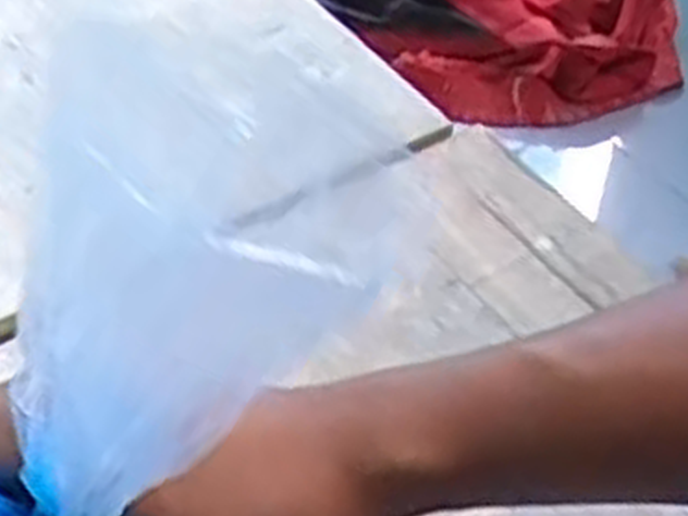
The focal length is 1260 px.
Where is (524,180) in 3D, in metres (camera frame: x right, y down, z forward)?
(0.128, -0.055, 0.888)

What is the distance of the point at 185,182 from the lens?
857mm

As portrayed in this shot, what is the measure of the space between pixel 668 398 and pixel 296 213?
1.700 ft

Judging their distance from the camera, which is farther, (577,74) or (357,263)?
(577,74)

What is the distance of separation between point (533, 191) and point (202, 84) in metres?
0.25

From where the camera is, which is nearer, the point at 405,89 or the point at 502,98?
the point at 405,89

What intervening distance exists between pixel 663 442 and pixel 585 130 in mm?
764

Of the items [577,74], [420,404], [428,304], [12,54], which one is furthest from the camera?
[577,74]

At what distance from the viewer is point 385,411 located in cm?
35.1

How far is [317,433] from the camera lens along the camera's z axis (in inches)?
13.68

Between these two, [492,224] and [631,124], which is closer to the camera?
[492,224]

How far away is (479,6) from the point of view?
3.513 feet

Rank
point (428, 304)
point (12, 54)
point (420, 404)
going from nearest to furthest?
1. point (420, 404)
2. point (428, 304)
3. point (12, 54)

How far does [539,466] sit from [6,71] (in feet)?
2.24

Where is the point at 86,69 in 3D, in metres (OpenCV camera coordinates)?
(-0.188, -0.138, 0.928)

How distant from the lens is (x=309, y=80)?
957mm

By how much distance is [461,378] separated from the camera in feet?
1.15

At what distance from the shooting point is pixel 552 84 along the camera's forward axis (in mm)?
1073

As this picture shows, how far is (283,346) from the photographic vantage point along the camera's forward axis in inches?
30.48

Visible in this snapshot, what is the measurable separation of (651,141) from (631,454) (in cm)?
73.8

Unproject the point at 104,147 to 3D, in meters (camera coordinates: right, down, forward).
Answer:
(-0.163, -0.076, 0.870)

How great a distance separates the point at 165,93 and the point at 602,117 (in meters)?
0.39

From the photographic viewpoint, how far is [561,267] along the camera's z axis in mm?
851
